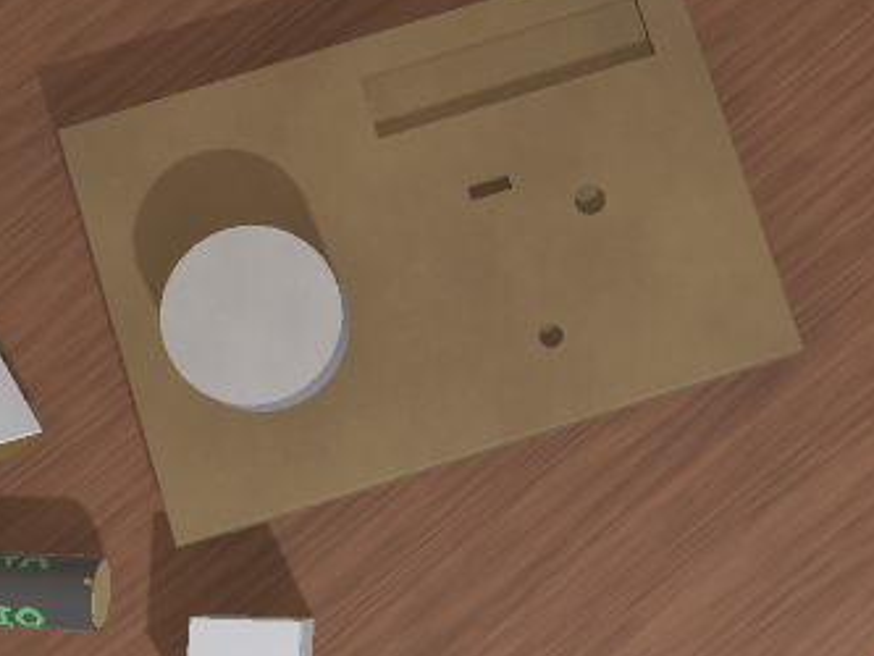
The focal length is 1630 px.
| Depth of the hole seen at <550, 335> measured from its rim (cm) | 0.4 |
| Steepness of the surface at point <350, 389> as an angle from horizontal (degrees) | 0 |
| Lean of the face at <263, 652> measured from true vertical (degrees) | 90 |
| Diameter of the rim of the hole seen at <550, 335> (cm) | 0.7 |
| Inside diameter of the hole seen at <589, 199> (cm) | 0.9 |
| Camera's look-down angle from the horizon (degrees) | 81 |
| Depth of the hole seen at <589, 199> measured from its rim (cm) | 0.4 |
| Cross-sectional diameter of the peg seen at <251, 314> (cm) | 5.0 |
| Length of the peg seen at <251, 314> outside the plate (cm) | 2.0 |
